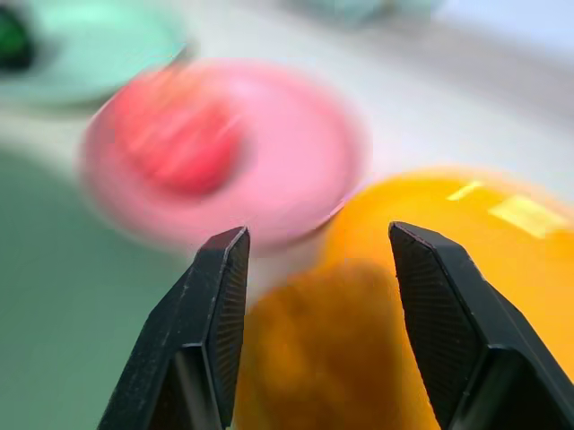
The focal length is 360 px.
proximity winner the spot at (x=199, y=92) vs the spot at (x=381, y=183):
The spot at (x=199, y=92)
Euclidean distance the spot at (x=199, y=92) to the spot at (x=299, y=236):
105 mm
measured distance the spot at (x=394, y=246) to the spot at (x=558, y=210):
214 mm
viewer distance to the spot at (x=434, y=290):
75 mm
